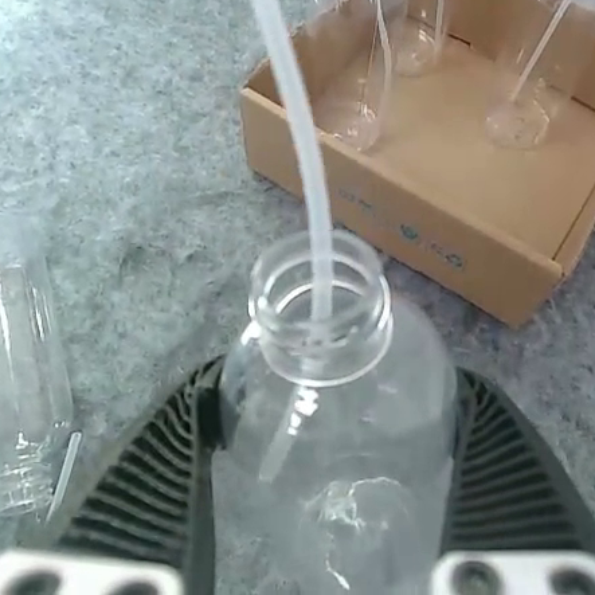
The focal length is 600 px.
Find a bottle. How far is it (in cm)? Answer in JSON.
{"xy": [339, 403], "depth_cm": 10.7}
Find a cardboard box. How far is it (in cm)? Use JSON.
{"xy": [437, 204], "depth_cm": 24.0}
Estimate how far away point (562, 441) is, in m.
0.251
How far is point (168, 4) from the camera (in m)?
0.360
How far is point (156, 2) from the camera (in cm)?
36.0
